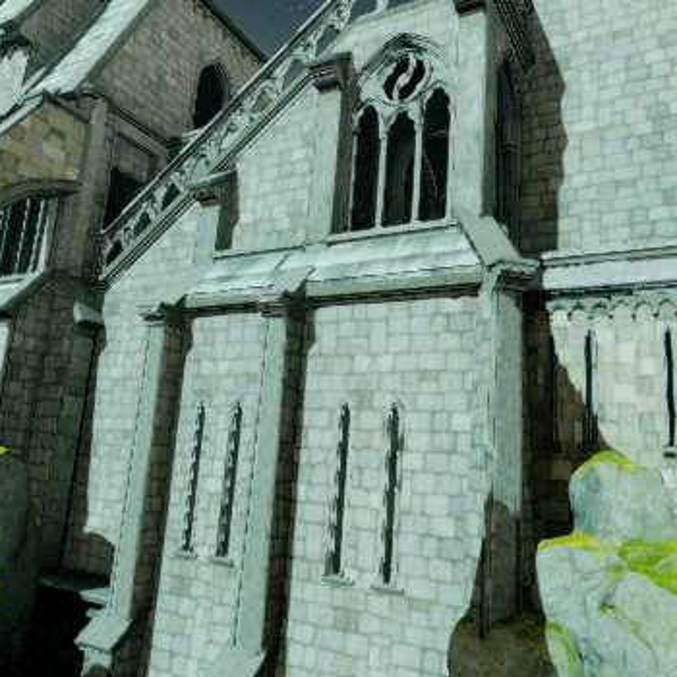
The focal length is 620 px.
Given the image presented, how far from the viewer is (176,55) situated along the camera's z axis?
21083 millimetres

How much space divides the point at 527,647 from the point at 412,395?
13.4 feet

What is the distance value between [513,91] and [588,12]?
2522mm

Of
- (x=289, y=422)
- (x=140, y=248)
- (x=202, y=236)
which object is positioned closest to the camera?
(x=289, y=422)

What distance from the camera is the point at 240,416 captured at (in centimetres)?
1247

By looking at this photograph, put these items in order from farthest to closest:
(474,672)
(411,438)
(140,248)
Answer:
(140,248) → (411,438) → (474,672)

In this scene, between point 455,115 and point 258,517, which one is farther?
point 455,115

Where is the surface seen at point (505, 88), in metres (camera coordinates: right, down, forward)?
(3.89, -5.80, 14.28)

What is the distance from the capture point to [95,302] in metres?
16.8

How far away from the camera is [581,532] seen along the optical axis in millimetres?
9663

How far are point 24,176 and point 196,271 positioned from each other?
5.57 metres

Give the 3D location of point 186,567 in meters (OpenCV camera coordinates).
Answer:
(-2.95, 4.47, 12.13)

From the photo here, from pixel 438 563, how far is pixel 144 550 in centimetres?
602

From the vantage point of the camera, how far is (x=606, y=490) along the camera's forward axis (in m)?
8.97

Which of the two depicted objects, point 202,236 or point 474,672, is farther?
point 202,236

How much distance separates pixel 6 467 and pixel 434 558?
889 centimetres

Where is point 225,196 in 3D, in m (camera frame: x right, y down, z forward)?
(-2.69, -3.40, 14.87)

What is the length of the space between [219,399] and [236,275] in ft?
8.82

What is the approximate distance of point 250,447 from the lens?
1198cm

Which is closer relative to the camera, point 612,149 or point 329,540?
point 329,540

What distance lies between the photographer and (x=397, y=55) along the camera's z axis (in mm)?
13486

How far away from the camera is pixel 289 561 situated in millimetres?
11025

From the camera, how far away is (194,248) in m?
14.8
